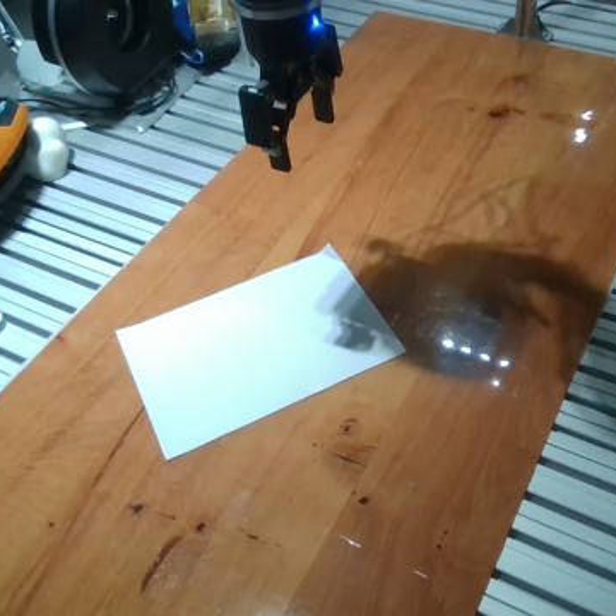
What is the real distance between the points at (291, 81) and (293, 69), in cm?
1.2
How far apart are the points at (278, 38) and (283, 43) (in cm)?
0.6
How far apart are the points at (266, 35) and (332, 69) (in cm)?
13.2
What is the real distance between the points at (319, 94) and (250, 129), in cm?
11.6
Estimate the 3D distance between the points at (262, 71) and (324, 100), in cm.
11.3
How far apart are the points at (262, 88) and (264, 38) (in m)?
0.045
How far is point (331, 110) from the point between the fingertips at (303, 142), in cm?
4.7
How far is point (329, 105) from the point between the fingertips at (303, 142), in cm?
5.0
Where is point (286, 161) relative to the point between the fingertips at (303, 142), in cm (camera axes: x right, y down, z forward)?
-1.2, 2.8, -4.1
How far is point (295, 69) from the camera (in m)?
0.761
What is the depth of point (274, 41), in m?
0.713
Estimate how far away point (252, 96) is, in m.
0.728
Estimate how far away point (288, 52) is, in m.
0.721
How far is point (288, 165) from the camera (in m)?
0.804
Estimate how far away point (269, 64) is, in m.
0.731
